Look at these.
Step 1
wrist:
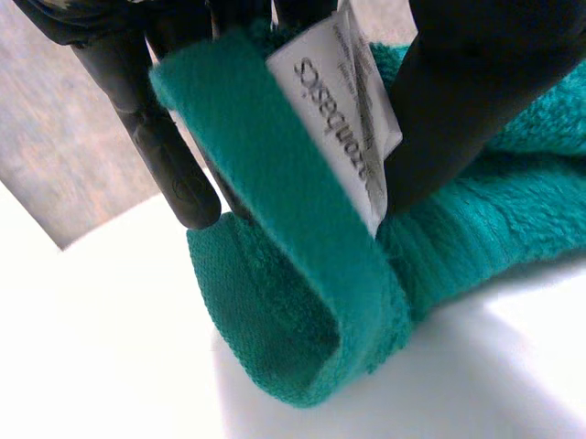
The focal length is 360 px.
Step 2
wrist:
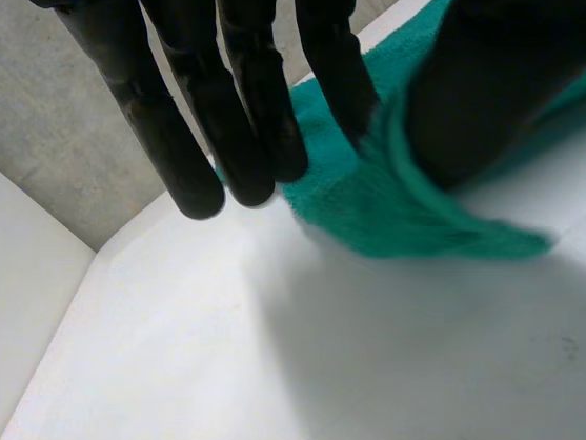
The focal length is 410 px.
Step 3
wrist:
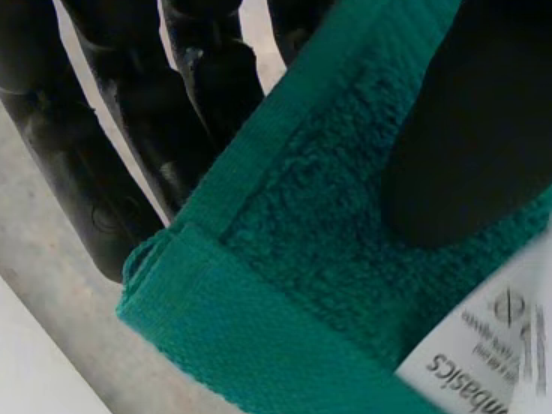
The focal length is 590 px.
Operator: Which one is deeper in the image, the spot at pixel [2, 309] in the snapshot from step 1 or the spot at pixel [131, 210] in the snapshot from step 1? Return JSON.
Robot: {"result": "spot at pixel [131, 210] in the snapshot from step 1"}
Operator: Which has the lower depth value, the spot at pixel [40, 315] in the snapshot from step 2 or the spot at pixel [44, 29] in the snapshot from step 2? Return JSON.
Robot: {"result": "spot at pixel [40, 315] in the snapshot from step 2"}
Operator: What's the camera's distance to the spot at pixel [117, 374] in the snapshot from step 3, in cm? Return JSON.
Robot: {"result_cm": 64.6}
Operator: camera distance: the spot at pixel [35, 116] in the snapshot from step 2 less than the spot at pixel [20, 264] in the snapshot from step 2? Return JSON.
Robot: {"result": false}
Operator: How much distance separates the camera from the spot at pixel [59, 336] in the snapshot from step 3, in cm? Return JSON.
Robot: {"result_cm": 67.6}
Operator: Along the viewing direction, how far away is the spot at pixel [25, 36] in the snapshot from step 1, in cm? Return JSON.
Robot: {"result_cm": 50.0}
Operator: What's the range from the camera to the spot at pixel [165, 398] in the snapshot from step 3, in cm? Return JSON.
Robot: {"result_cm": 61.9}
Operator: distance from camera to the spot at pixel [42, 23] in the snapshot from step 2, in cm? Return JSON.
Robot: {"result_cm": 52.7}
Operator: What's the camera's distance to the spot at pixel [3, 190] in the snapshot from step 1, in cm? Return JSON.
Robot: {"result_cm": 53.2}
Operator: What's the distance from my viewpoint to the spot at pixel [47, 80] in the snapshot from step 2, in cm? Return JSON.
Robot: {"result_cm": 55.0}
